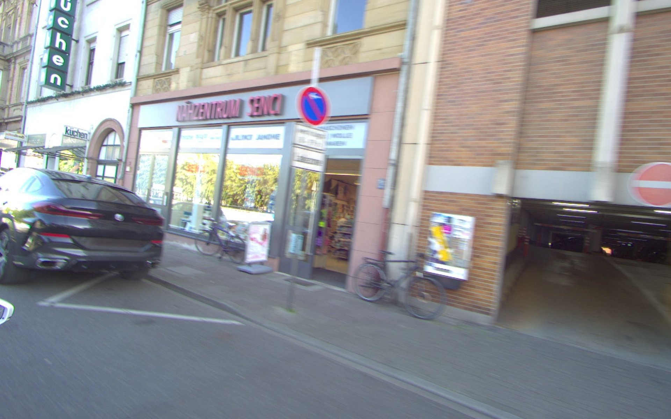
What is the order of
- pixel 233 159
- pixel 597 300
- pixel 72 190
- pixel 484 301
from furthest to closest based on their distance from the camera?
pixel 233 159 > pixel 597 300 > pixel 484 301 > pixel 72 190

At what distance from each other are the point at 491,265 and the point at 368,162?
118 inches

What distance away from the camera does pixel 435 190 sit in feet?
20.8

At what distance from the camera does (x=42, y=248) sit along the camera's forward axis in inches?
177

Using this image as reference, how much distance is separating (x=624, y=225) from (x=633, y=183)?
2354cm

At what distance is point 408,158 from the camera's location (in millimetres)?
6655

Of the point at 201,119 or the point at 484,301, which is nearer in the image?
the point at 484,301

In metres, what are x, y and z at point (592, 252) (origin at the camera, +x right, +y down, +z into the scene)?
(11.15, 1.40, 15.05)

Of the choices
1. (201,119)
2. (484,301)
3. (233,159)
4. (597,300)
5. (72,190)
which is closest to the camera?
(72,190)

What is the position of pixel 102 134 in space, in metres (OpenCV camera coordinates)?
(-9.46, -3.29, 13.93)

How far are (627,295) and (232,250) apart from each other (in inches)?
387

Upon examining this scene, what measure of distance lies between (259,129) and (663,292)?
1126 cm

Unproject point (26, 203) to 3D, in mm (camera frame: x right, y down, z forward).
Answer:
(-4169, -202, 4633)

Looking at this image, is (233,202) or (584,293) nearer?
(584,293)

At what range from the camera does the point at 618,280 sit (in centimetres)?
996

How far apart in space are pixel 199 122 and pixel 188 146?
37.6 inches

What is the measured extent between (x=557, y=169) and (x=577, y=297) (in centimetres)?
403

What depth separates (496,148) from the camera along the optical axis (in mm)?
5856

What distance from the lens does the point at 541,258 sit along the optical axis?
12980 mm

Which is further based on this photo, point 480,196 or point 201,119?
point 201,119

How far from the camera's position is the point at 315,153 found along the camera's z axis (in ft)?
17.6

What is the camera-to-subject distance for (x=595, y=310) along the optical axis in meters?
7.14

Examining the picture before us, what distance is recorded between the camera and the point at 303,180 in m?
12.7
